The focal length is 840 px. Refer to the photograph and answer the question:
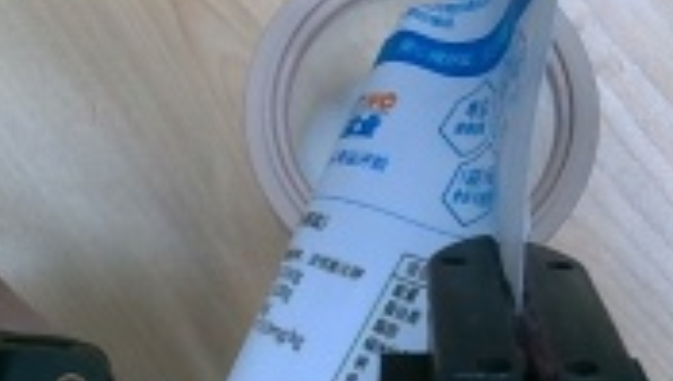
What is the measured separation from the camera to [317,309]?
0.132 meters

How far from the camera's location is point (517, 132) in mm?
118

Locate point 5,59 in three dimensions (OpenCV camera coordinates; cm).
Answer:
(-10.7, -4.2, 29.3)

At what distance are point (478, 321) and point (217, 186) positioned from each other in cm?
19.9

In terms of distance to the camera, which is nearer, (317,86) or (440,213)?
(440,213)

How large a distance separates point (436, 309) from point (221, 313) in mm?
188

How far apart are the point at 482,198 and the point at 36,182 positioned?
0.192 m

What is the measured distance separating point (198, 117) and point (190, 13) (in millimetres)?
35

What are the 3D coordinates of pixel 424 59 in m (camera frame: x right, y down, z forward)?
(0.016, -0.023, 0.152)

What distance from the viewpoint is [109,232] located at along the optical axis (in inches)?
11.02

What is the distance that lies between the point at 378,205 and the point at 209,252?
0.149 m

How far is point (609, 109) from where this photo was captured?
27.9 cm

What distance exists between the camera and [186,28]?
0.291 m

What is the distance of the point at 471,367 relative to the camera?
7.9 centimetres

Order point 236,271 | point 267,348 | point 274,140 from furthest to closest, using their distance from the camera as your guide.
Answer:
1. point 236,271
2. point 274,140
3. point 267,348

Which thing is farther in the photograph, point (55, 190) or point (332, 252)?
point (55, 190)

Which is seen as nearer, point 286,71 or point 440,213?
point 440,213

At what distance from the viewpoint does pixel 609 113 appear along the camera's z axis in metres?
0.278

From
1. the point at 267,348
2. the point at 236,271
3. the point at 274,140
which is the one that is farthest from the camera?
the point at 236,271

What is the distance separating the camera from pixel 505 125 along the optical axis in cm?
12.5

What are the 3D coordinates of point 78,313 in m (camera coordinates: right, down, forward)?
(-0.082, 0.040, 0.276)

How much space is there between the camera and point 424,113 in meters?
0.144
